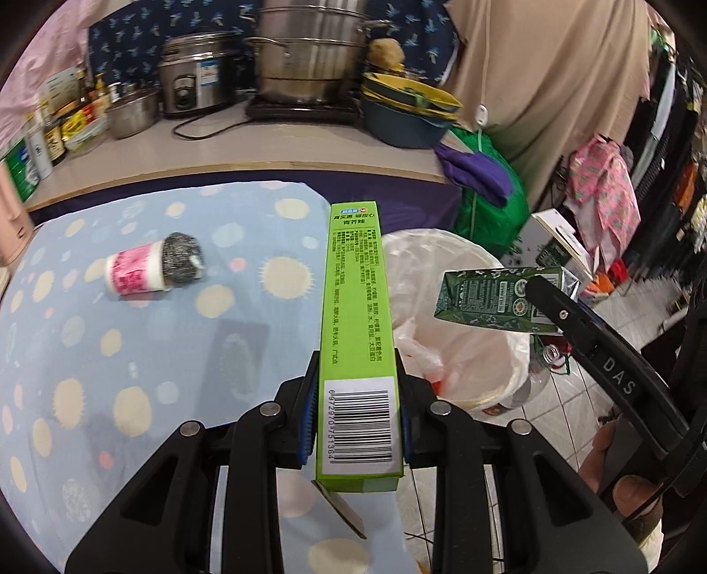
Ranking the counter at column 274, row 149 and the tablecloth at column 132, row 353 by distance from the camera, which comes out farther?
The counter.
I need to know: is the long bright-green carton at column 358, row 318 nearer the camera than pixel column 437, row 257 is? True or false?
True.
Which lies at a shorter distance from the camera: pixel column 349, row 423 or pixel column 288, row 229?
Pixel column 349, row 423.
